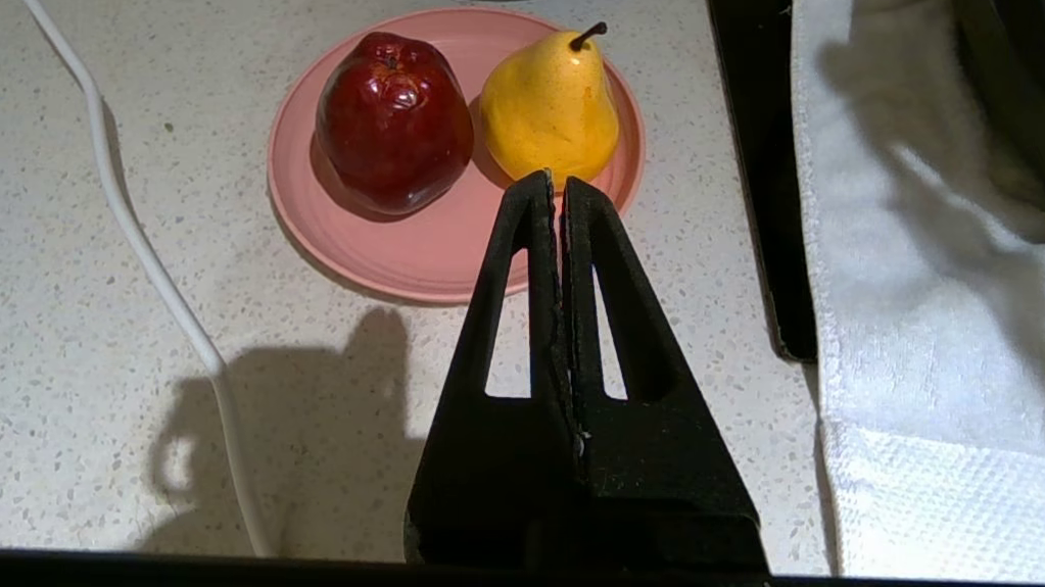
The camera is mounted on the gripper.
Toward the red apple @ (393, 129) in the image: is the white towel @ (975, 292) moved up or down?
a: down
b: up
b
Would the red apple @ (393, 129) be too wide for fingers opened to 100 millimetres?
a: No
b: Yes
a
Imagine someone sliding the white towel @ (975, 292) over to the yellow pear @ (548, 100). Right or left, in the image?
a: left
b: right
a
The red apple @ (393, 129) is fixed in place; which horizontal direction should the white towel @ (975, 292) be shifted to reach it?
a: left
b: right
a
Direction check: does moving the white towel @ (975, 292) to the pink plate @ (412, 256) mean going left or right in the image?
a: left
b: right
a
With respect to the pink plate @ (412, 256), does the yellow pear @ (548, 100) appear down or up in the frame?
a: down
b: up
b
